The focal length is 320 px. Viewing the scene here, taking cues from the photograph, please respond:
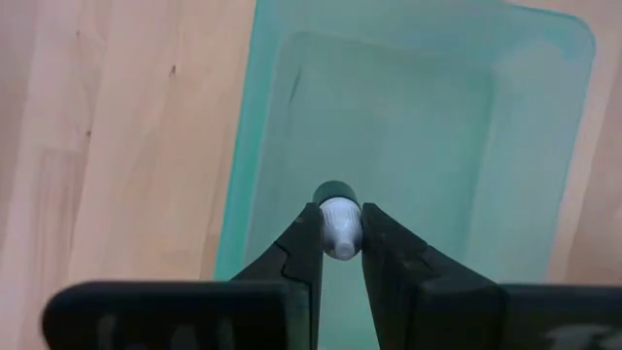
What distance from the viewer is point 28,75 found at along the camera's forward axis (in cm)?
21.7

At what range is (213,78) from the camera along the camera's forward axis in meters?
0.224

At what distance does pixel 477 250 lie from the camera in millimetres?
242

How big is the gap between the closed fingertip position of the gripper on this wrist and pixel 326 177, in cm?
12.4

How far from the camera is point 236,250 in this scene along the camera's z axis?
23.2cm

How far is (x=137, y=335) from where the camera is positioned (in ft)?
0.120

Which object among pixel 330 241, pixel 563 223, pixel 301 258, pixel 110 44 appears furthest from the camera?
pixel 563 223

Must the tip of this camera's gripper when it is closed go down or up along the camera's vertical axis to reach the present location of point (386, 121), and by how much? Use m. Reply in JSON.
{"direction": "up", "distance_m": 0.059}

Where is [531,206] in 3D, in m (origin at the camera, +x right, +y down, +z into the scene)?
(0.172, 0.024, 0.243)

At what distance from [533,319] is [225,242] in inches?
8.54

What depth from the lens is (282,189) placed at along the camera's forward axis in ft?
0.758

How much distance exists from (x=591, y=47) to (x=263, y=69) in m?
0.249

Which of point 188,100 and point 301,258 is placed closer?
point 301,258

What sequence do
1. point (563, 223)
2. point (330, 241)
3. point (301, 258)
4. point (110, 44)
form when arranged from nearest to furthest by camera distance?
1. point (301, 258)
2. point (330, 241)
3. point (110, 44)
4. point (563, 223)

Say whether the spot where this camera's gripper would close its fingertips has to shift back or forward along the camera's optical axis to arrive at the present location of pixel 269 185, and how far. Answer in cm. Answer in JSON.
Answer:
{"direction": "forward", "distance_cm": 12.1}

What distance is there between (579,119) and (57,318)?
0.323m

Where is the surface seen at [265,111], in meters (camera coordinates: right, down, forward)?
(-0.031, -0.046, 0.227)

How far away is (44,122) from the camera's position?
0.219 metres

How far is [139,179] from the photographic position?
0.225m

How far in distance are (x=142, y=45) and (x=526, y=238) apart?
12.58 inches

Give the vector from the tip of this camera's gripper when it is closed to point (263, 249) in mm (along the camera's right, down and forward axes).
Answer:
(-44, 36, 124)

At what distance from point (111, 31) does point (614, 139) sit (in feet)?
1.285

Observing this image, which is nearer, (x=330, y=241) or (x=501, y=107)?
(x=330, y=241)

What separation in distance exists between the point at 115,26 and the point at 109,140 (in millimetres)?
79

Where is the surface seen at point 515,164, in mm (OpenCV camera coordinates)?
(158, -8, 240)

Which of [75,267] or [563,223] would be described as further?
[563,223]

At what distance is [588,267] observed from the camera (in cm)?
25.3
